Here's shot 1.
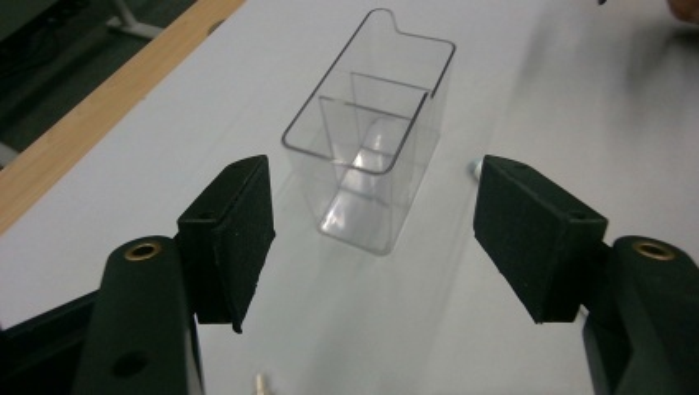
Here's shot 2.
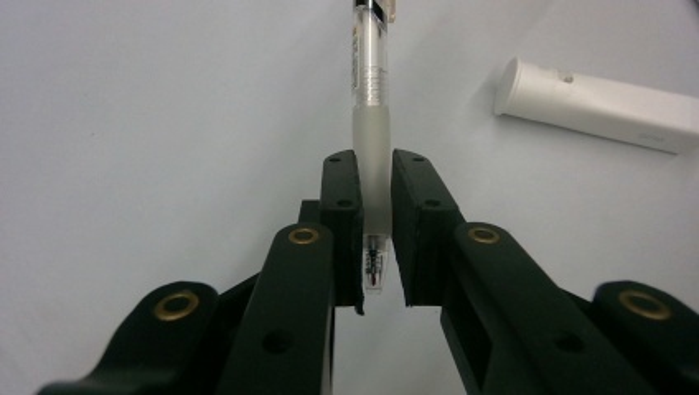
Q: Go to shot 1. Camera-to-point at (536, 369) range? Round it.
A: Somewhere near 21 cm.
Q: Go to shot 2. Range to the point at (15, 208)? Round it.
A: Looks like 18 cm.
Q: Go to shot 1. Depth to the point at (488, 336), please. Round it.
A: Roughly 22 cm from the viewpoint.
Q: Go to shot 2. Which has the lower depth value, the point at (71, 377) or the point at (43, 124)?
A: That would be the point at (71, 377).
